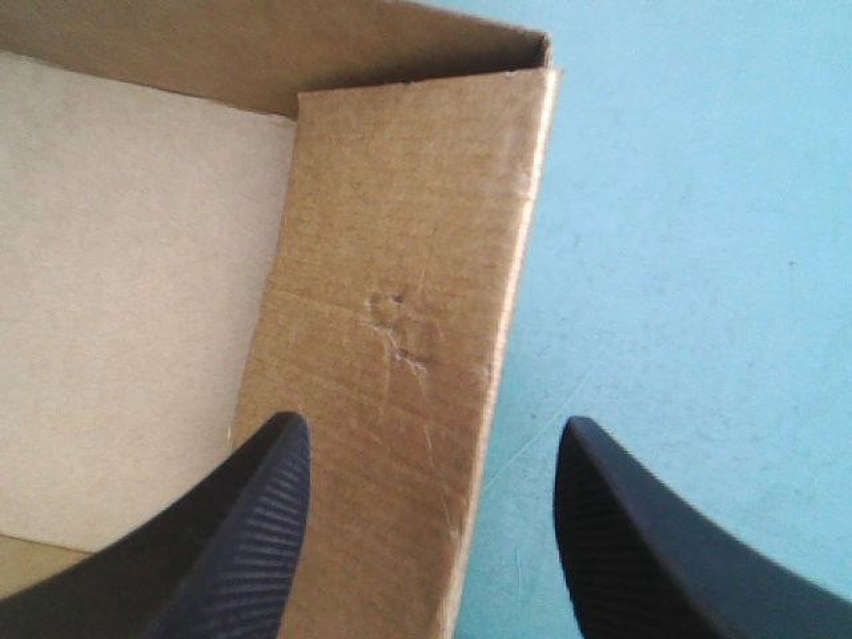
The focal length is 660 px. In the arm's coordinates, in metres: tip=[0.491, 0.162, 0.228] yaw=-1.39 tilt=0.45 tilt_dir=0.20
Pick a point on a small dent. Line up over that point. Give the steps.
Small dent: pixel (401, 328)
Going straight down, the gripper lands at: (430, 431)
Error right in the picture ≈ -0.008 m
Error up in the picture ≈ 0.026 m
Picture right, in the arm's axes = (cos(yaw), sin(yaw)) = (cos(-1.39), sin(-1.39)) = (0.180, -0.984)
Picture up, in the arm's axes = (-sin(yaw), cos(yaw)) = (0.984, 0.180)
Move = error right * picture right + error up * picture up = -0.008 * (0.180, -0.984) + 0.026 * (0.984, 0.180) = (0.024, 0.013) m
Goal = tip + move = (0.491, 0.162) + (0.024, 0.013) = (0.515, 0.175) m
Distance to move = sqrt(0.024^2 + 0.013^2) = 0.027 m
Already lined up (within 0.02 m)? 0.027 >= 0.02, so no
